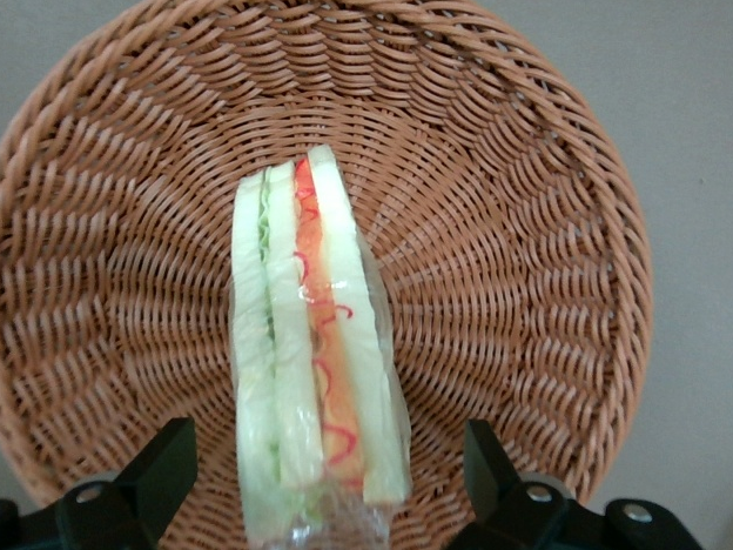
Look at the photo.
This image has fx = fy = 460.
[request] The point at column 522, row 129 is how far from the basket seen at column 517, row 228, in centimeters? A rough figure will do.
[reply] 5 cm
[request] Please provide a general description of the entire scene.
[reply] A sandwich in clear plastic wrapping, with pale bread and a reddish-orange filling, rests inside a round, brown woven basket. The basket stands on a plain grey surface. Two black gripper fingers extend into view from the lower corners of the image.
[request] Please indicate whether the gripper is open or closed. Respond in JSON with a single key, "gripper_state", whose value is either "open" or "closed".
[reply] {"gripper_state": "open"}
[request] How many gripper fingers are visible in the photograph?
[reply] Two gripper fingers.
